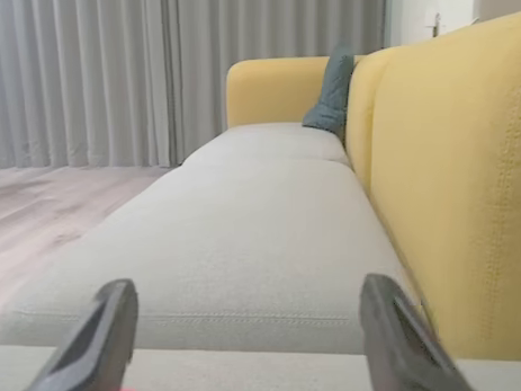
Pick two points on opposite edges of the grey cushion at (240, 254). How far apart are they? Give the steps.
True span ≈ 50.7 cm
Edges: (61, 251), (398, 258)
Apparent span = √((398 − 61)² + (258 − 251)²) = 337 px
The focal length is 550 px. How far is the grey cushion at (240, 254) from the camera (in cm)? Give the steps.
Distance from the camera = focal length × true span / apparent span = 550 × 50.7 / 337 = 82.7 cm
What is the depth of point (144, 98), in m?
3.799
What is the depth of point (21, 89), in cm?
388.6
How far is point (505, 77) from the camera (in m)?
0.538
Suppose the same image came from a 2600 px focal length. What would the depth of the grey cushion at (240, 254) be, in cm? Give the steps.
Distance from the camera = focal length × true span / apparent span = 2600 × 50.7 / 337 = 391.2 cm
